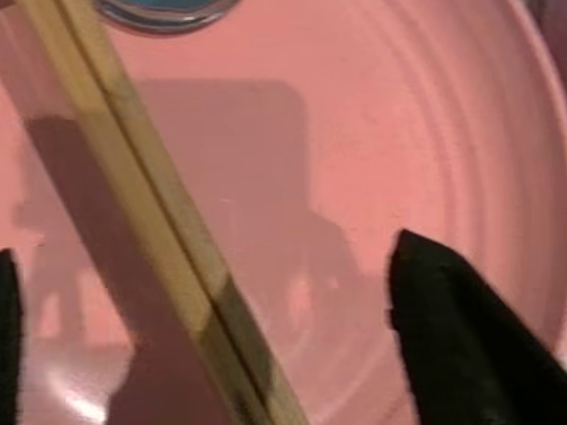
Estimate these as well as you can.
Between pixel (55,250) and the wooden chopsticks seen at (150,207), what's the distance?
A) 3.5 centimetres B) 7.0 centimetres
A
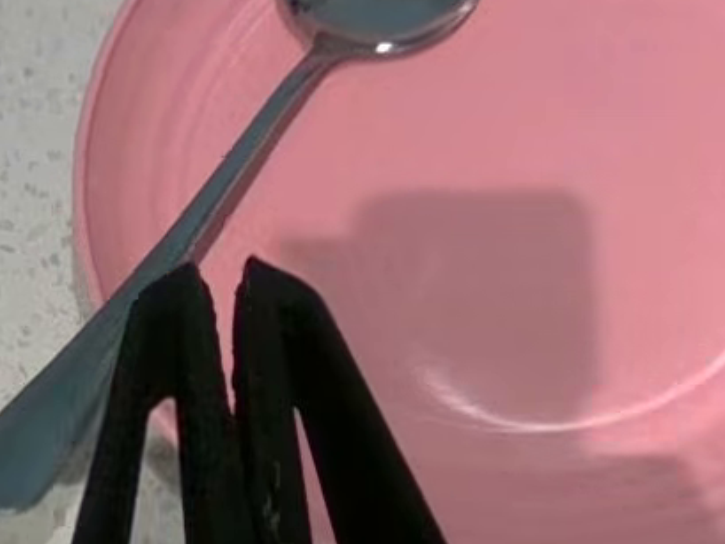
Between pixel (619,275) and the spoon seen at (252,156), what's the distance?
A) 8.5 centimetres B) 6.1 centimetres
A
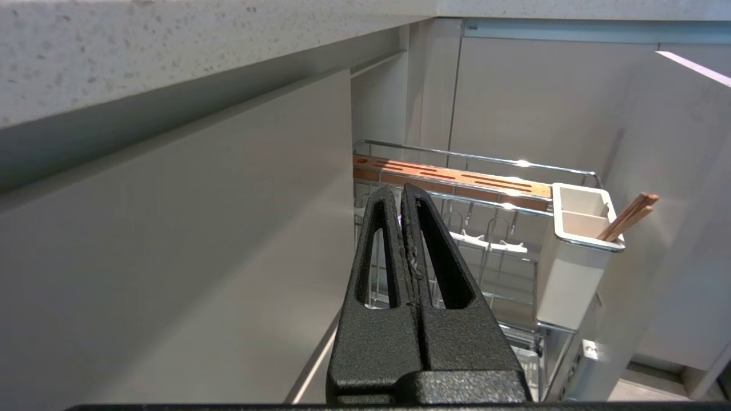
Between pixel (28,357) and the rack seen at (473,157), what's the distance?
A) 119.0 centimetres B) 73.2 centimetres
B
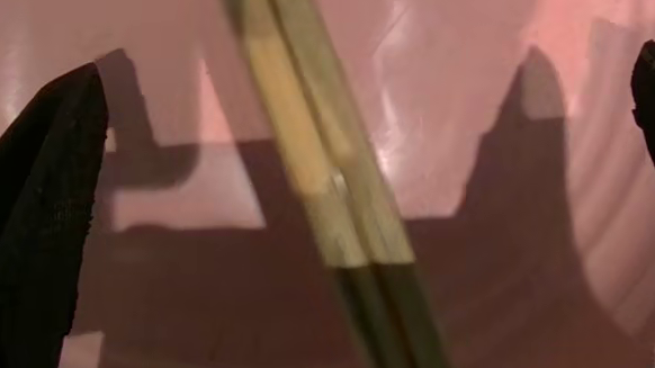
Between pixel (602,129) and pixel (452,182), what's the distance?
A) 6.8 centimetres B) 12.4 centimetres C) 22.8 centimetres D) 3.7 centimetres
D
